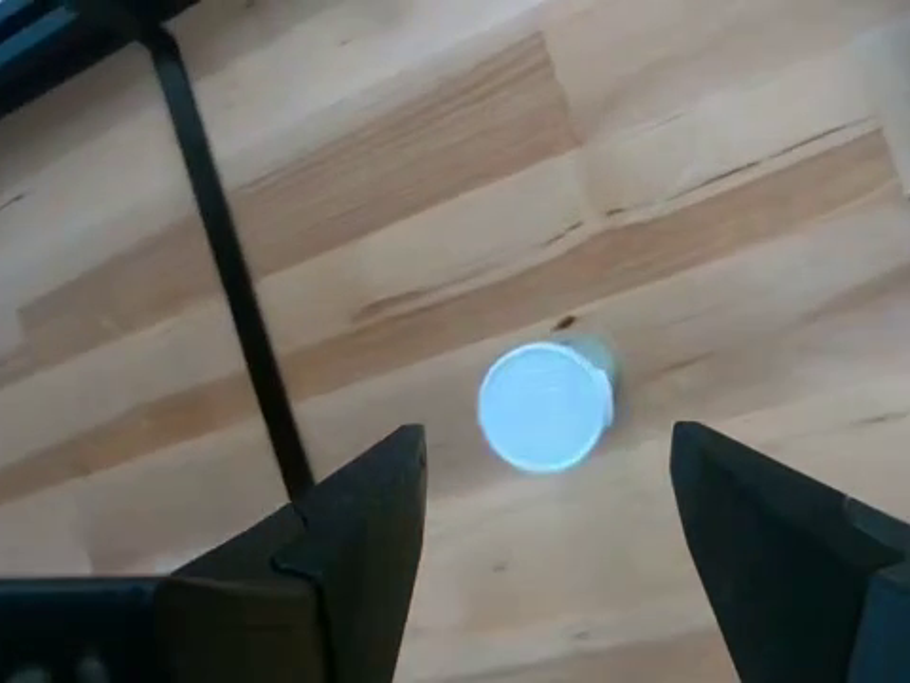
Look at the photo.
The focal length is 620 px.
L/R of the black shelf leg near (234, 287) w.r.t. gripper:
Left.
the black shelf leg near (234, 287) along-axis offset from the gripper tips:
0.118 metres.
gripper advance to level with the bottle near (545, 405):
0.022 metres.
